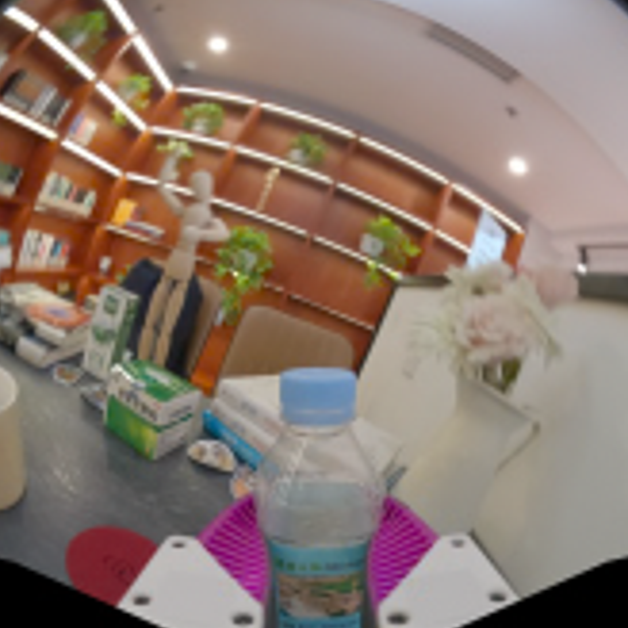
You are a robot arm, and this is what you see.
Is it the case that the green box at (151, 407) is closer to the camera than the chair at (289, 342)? Yes.
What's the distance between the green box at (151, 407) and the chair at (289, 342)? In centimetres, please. 75 cm.
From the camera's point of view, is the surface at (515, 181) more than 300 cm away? No.
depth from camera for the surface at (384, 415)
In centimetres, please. 102 cm.
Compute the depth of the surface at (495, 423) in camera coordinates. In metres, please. 0.30 m.
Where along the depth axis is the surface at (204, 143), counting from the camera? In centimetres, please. 214 cm.
